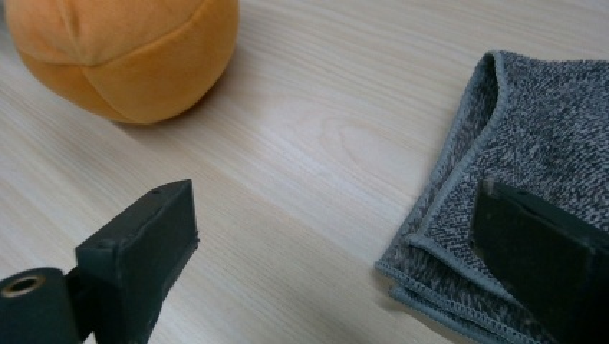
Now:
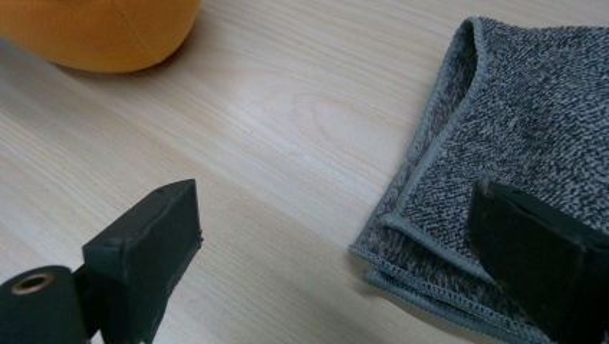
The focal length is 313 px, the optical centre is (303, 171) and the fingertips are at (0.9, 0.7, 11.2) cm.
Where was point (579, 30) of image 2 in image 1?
[598, 64]
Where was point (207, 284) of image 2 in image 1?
[242, 293]
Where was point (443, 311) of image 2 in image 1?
[466, 329]
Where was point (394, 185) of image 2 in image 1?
[418, 206]
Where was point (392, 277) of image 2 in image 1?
[417, 294]
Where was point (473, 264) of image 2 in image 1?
[495, 284]
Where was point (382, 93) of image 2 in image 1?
[407, 119]
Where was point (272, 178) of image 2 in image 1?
[302, 196]
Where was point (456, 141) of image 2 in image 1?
[478, 166]
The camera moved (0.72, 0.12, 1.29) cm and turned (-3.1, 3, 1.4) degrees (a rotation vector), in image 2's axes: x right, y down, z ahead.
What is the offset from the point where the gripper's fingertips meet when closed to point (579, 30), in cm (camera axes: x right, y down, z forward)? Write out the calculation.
In image 1: (598, 64)
Lens distortion: small
Corrected for the turn = (598, 64) rotated by (3.1, -3, -1.4) degrees = (571, 43)
Shift in y = 43 - 30 = 13 px
Pixels from centre = 43 - 171 = -128 px
Depth = (focal length * move down - pixels from centre * move ahead) / shift = (313 * 0.12 - (-128) * 1.29) / 13 = (37.56 - (-165.12)) / 13 = 202.68 / 13 = 15.6 cm
Right of the camera = (x - centre x) * depth / focal length = (579 - 303) * 15.6 / 313 = 13.8 cm
Down from the camera = (y - centre y) * depth / focal length = (30 - 171) * 15.6 / 313 = -7.0 cm
From the fingertips = (right, down, depth) - fingertips = (13.8, -7.0, 15.6) - (0.9, 0.7, 11.2) = (12.9, -7.7, 4.4) cm
If I closed now, would that point be between the fingertips? no
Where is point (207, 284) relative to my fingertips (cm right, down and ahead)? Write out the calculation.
In image 1: (242, 293)
Lens distortion: small
Corrected for the turn = (242, 293) rotated by (3.1, -3, -1.4) degrees = (229, 277)
Shift in x = 229 - 207 = 22 px
Pixels from centre = 229 - 303 = -74 px
Depth = (focal length * move right - pixels from centre * move ahead) / shift = (313 * 0.72 - (-74) * 1.29) / 22 = (225.36 - (-95.46)) / 22 = 320.82 / 22 = 14.6 cm
Right of the camera = (x - centre x) * depth / focal length = (207 - 303) * 14.6 / 313 = -4.5 cm
Down from the camera = (y - centre y) * depth / focal length = (284 - 171) * 14.6 / 313 = 5.3 cm
From the fingertips = (right, down, depth) - fingertips = (-4.5, 5.3, 14.6) - (0.9, 0.7, 11.2) = (-5.4, 4.6, 3.4) cm
If I closed now, would that point be between the fingertips? no
